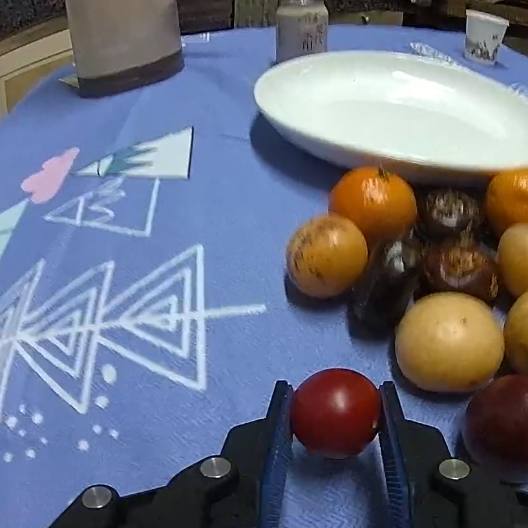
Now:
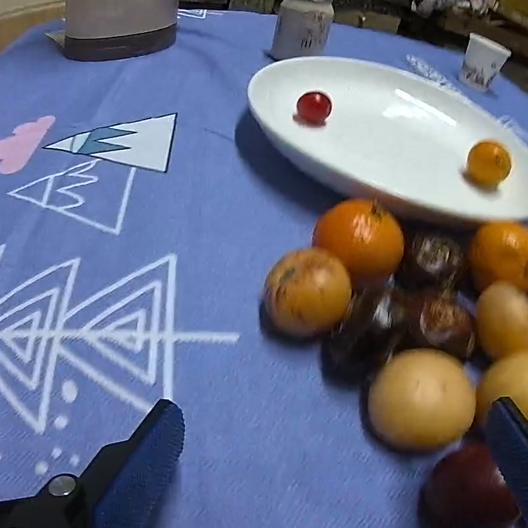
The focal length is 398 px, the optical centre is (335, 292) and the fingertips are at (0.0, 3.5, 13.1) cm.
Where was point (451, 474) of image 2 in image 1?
[487, 409]
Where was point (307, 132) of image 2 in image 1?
[314, 119]
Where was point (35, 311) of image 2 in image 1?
[75, 311]
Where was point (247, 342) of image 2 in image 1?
[274, 310]
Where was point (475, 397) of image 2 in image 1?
[502, 331]
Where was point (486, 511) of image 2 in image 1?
out of view
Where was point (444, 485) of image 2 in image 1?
[480, 420]
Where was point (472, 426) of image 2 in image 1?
[503, 362]
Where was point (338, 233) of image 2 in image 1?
[349, 198]
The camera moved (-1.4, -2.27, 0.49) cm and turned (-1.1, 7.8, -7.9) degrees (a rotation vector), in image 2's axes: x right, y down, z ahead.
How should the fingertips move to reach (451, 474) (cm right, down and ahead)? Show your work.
Same point in image 1: (487, 409)
Lens distortion: too large to triangulate
Estimated depth ≈ 12.5 cm
Right of the camera ≈ 4.1 cm
Down from the camera ≈ 6.3 cm
Offset = (right, down, depth) − fingertips = (4.1, 6.3, 12.5) − (0.0, 3.5, 13.1) = (4.1, 2.8, -0.6) cm
Between the fingers? no
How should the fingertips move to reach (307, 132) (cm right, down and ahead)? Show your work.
Same point in image 1: (314, 119)
Lens distortion: too large to triangulate
Estimated depth ≈ 28.9 cm
Right of the camera ≈ -2.2 cm
Down from the camera ≈ -12.3 cm
Offset = (right, down, depth) − fingertips = (-2.2, -12.3, 28.9) − (0.0, 3.5, 13.1) = (-2.2, -15.8, 15.8) cm
Between the fingers? no
